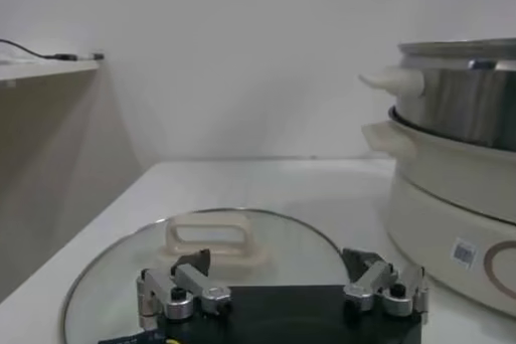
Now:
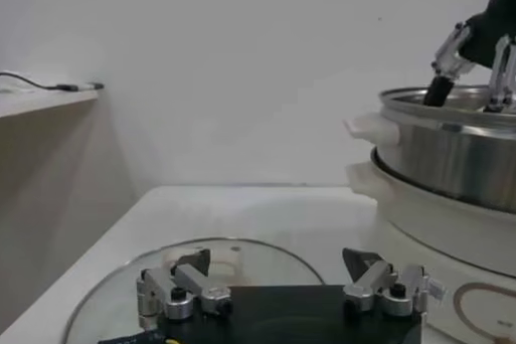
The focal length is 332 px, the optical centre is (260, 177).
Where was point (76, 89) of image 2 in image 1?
[75, 58]
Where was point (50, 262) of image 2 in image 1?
[57, 241]
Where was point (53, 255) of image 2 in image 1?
[60, 234]
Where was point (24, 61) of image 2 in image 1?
[22, 32]
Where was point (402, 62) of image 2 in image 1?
[419, 24]
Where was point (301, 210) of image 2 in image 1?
[311, 182]
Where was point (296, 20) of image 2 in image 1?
out of view
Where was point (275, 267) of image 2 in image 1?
[285, 235]
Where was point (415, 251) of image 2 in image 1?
[440, 211]
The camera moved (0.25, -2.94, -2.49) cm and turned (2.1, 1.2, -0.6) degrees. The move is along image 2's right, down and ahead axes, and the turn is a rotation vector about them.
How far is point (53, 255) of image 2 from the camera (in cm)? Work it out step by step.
Same point in image 1: (60, 234)
Lens distortion: small
With the camera's turn undone = (60, 234) rotated by (-2.1, -1.2, 0.6) degrees = (48, 245)
Disparity in y = 245 − 255 = -10 px
Pixels from centre = 245 − 177 = 68 px
Depth = (focal length × move down − pixels from centre × move ahead) ÷ disparity = (332 × (-2.94) − 68 × (-2.49)) ÷ (-10) = (-976.08 − (-169.32)) ÷ (-10) = -806.76 ÷ (-10) = 80.7 cm
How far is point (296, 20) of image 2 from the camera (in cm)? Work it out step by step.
Same point in image 1: out of view, so can't triangulate
Depth ≈ 60.4 cm
